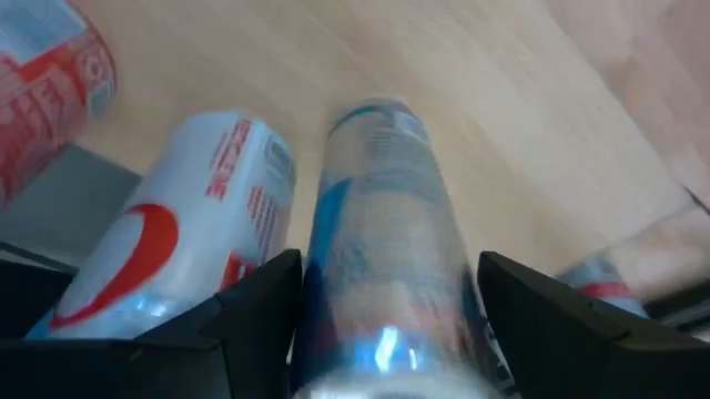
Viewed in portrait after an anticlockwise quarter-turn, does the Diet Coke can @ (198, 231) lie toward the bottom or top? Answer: Bottom.
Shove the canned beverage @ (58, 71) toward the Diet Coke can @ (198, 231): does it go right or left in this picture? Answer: Right.
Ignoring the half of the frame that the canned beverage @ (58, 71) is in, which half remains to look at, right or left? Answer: Right.
